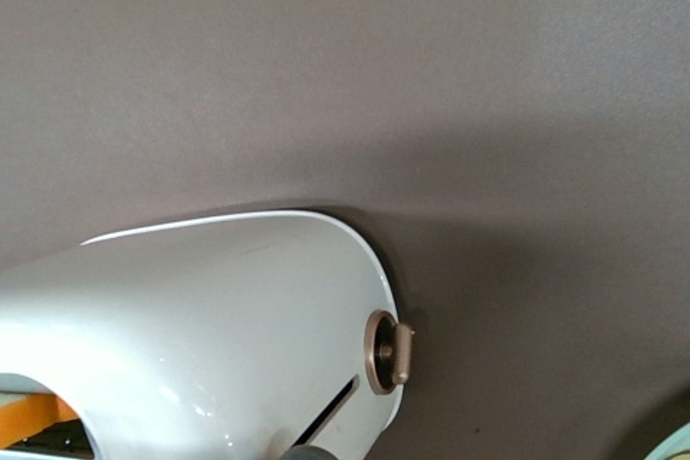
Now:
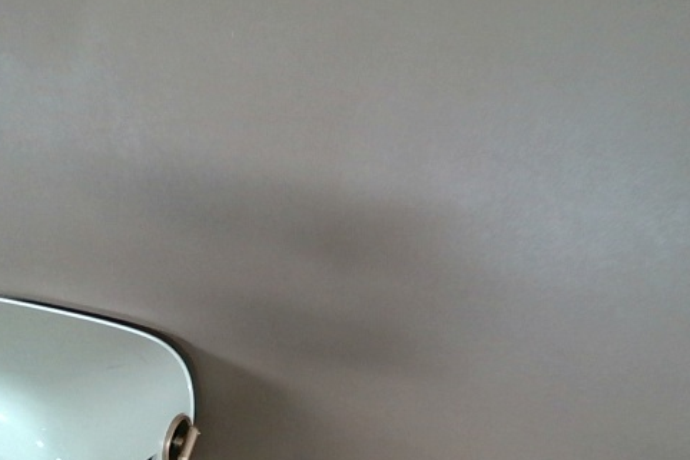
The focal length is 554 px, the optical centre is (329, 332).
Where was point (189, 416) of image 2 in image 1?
[390, 311]
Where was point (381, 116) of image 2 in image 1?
out of view
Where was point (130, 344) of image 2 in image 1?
[277, 223]
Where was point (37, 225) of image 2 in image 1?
[122, 122]
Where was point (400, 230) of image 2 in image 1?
out of view
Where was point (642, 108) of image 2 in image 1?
out of view
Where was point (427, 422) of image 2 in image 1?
out of view
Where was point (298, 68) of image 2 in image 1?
out of view
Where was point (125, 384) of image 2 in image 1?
[278, 271]
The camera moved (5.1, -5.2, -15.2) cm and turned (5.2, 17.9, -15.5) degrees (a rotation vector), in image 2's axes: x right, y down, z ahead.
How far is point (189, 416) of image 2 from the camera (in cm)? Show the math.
Match in image 1: (390, 311)
Lens distortion: small
With the camera's turn undone = (390, 311) rotated by (-5.2, -17.9, 15.5) degrees = (214, 355)
Parallax in y = 355 - 416 = -61 px
Pixels from centre = 355 - 332 = 23 px
Depth = (focal length * move down - pixels from centre * move ahead) / parallax = (554 * (-5.2) - 23 * (-15.2)) / (-61) = (-2880.8 - (-349.6)) / (-61) = -2531.2 / (-61) = 41.5 cm
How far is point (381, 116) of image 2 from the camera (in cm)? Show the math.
Match in image 1: out of view, so can't triangulate
Estimated depth: about 37.3 cm
